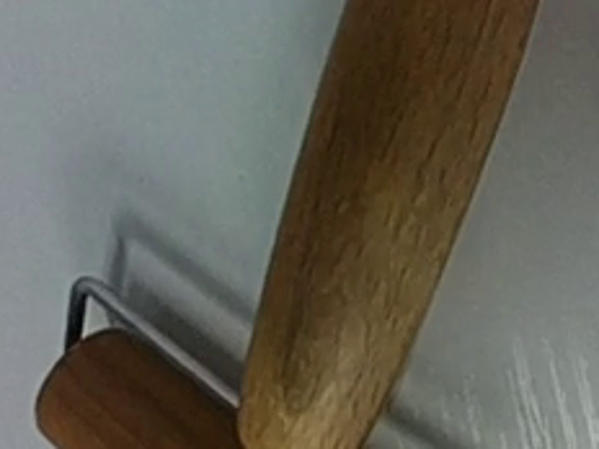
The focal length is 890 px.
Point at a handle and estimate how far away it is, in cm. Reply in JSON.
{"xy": [440, 11], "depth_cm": 11.3}
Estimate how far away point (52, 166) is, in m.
0.19
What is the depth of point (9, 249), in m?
0.21
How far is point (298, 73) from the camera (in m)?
0.15
